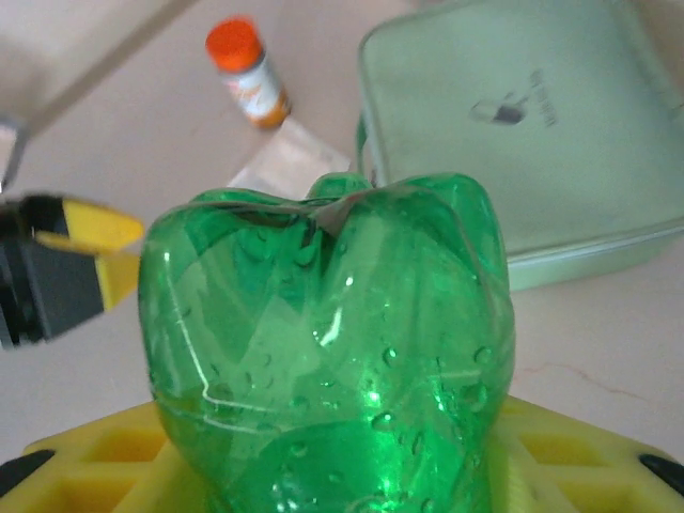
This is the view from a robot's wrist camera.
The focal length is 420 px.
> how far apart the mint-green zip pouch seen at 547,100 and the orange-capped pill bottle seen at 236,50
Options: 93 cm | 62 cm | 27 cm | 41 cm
27 cm
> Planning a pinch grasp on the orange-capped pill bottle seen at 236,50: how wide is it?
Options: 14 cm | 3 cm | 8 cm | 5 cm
5 cm
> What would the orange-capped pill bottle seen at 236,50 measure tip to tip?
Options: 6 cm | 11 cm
11 cm
